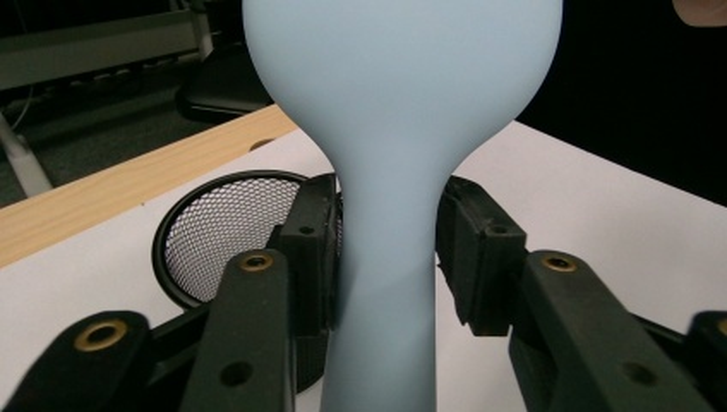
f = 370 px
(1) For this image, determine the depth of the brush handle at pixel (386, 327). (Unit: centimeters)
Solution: 8.0
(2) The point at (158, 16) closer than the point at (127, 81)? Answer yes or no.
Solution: Yes.
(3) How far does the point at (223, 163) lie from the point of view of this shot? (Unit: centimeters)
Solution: 39.7
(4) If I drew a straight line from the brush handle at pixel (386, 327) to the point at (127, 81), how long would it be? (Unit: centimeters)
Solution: 216.7
